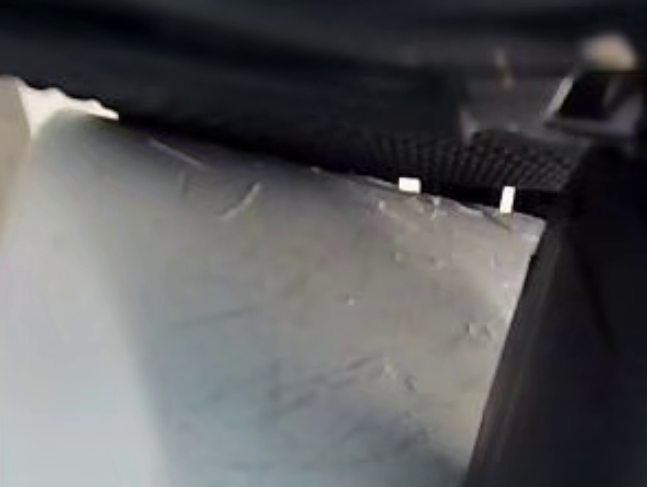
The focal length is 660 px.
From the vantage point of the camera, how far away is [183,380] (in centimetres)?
8.1

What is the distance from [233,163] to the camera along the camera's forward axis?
9.0 cm

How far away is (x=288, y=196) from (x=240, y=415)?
0.091 ft

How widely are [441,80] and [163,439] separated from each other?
2.04 inches

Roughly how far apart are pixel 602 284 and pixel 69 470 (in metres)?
0.062

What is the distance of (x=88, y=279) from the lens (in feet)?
0.276

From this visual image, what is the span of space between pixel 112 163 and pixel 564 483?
0.210ft

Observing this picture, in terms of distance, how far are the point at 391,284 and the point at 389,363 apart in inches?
0.40

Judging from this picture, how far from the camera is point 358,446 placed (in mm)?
79

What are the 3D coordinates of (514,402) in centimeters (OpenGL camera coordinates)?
(1.8, -1.5, -6.1)

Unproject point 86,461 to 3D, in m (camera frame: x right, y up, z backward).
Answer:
(-0.026, -0.024, -0.079)

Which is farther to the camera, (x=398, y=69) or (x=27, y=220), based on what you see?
(x=27, y=220)

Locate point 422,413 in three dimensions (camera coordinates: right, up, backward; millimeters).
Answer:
(12, -21, -80)

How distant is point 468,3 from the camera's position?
48 millimetres

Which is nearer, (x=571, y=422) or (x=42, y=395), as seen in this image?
(x=571, y=422)

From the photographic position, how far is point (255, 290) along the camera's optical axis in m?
0.085

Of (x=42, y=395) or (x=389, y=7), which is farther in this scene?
(x=42, y=395)

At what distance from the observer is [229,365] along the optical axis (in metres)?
0.082

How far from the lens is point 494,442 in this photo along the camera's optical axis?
0.064 meters

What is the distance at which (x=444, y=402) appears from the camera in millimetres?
80
